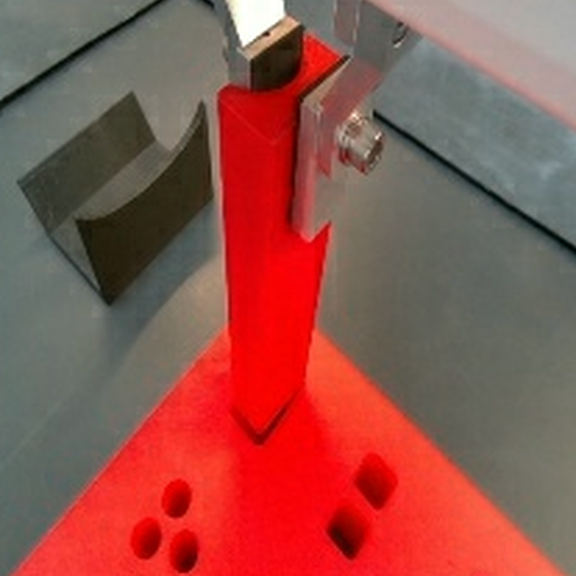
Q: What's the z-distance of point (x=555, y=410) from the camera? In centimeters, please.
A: 31.7cm
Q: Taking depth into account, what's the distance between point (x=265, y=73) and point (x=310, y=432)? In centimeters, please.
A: 16.3cm
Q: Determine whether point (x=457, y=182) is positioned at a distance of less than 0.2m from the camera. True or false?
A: false
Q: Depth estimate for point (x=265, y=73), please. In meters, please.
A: 0.123m
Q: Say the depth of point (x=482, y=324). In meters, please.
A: 0.345m
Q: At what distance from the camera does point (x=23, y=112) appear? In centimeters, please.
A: 42.1cm
